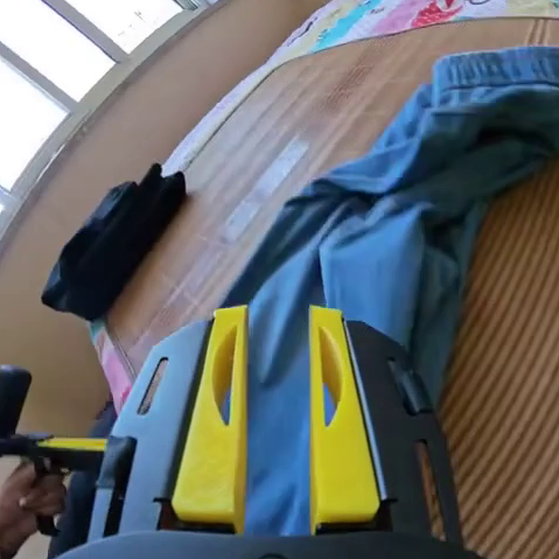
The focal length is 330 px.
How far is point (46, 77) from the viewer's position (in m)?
1.072

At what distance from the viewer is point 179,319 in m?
0.432

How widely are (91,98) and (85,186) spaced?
414 mm

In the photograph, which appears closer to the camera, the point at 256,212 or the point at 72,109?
the point at 256,212

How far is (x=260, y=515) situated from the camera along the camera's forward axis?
198mm

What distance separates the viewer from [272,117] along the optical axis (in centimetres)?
64.5

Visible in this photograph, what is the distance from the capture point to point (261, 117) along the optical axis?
683mm

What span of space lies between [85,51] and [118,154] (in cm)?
57.6

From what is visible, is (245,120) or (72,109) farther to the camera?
(72,109)

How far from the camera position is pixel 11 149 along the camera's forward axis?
1.089 metres

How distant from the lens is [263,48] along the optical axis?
1.401 m

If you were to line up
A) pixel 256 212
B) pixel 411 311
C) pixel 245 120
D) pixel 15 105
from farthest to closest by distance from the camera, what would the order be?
pixel 15 105, pixel 245 120, pixel 256 212, pixel 411 311

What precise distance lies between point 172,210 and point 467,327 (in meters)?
0.598

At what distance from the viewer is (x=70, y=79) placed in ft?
3.791

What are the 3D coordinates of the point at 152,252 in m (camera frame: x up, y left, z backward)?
(0.057, 0.252, -0.624)

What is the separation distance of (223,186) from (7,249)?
1111 millimetres

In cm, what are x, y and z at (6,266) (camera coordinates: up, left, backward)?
(8.6, 112.2, -107.4)

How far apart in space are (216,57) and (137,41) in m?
0.408

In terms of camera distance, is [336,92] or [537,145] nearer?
[537,145]

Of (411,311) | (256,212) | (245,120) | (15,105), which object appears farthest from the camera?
(15,105)

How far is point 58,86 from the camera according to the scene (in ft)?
3.703

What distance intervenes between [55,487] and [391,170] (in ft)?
1.648

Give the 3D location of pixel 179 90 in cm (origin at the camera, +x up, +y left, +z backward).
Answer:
(83.9, 43.0, -128.4)
